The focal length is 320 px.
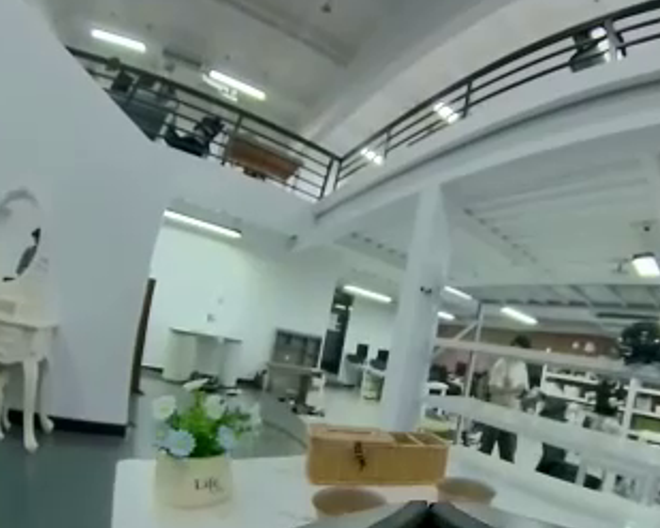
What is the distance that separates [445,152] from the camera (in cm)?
254.5

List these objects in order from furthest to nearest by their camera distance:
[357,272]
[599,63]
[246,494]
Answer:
1. [357,272]
2. [599,63]
3. [246,494]

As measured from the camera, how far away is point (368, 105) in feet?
18.735

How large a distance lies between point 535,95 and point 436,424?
9.034ft

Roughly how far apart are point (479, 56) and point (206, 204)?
412.6cm

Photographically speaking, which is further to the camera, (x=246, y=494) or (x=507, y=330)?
(x=507, y=330)

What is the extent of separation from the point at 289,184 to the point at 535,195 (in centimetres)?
343.9

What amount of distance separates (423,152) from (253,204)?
258.0cm

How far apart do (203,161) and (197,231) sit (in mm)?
1260

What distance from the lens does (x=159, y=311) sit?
15.205 ft

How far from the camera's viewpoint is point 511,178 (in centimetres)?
210.2

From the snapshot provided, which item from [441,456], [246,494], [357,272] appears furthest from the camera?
[357,272]

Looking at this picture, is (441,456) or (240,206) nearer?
(441,456)

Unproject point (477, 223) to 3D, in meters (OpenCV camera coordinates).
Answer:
(1.566, -0.497, 3.329)

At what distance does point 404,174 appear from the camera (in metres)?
2.994

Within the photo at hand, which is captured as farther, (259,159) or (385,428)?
(259,159)

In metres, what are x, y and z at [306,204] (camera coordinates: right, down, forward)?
(-0.334, -0.833, 4.711)

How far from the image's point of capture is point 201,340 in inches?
183.66

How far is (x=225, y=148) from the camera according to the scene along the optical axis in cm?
452.0

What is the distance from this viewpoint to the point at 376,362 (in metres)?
6.040

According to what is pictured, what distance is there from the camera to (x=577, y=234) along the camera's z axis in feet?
9.147

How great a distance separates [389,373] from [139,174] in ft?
8.130

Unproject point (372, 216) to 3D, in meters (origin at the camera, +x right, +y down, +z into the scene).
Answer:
(0.450, -0.519, 3.582)
